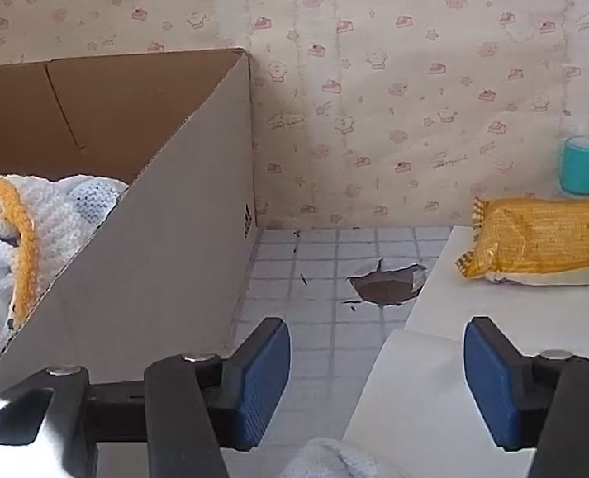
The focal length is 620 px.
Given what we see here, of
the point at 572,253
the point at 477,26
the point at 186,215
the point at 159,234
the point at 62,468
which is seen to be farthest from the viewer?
the point at 477,26

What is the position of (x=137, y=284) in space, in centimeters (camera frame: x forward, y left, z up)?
(17.9, 4.7, -1.4)

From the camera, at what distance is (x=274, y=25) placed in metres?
0.342

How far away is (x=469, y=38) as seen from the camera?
33.1 centimetres

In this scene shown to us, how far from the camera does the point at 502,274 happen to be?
1.040 ft

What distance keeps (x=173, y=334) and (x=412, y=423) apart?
0.332 feet

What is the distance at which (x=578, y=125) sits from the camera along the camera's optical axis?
1.162 ft

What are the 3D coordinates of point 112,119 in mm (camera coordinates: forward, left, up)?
(368, 115, 72)

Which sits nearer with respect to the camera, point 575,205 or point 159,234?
point 159,234

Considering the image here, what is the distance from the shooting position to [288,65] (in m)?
0.352

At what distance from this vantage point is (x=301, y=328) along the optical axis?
0.312m

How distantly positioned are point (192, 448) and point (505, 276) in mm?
270

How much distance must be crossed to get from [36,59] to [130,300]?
0.855 feet

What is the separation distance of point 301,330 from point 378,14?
180mm

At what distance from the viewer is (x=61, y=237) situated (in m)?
0.167

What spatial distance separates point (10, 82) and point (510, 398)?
0.367 meters

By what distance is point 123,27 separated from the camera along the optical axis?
1.144ft

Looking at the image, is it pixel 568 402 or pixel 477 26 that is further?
pixel 477 26

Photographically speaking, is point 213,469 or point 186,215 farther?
point 186,215

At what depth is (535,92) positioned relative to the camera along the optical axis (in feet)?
1.137

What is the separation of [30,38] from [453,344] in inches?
12.25

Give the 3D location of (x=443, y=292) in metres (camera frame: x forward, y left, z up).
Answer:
(0.324, -0.079, -0.030)

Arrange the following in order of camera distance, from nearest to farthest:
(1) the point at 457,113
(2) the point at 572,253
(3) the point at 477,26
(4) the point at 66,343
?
(4) the point at 66,343
(2) the point at 572,253
(3) the point at 477,26
(1) the point at 457,113
